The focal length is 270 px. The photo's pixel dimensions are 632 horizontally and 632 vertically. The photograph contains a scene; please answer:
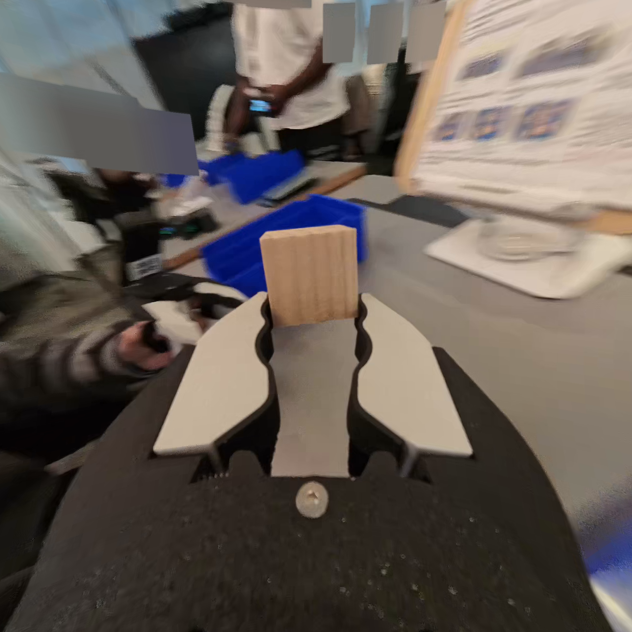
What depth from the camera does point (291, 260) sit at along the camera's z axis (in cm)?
11.0

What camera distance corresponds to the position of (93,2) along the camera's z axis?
323.0 cm

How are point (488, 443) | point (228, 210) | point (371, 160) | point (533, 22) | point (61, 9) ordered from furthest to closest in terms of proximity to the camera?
point (61, 9)
point (371, 160)
point (228, 210)
point (533, 22)
point (488, 443)

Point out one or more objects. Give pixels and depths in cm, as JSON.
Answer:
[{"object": "wooden cube", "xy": [310, 275], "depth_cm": 11.2}]

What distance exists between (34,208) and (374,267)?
511.0cm

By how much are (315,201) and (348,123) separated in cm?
243.7

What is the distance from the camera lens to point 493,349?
312 millimetres

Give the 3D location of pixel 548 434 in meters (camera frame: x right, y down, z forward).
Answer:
(0.208, 0.106, 0.237)

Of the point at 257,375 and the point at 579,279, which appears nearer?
the point at 257,375

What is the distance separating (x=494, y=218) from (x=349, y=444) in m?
0.450

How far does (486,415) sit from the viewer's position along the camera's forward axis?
0.228 feet

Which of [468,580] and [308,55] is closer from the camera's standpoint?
[468,580]

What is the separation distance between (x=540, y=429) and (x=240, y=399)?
11.52 inches

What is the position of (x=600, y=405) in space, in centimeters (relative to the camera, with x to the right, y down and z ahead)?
(25.9, 8.2, 24.1)

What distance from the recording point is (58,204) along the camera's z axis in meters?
3.639

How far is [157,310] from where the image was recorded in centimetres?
28.9

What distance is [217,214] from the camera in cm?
103.5

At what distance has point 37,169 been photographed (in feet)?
11.611
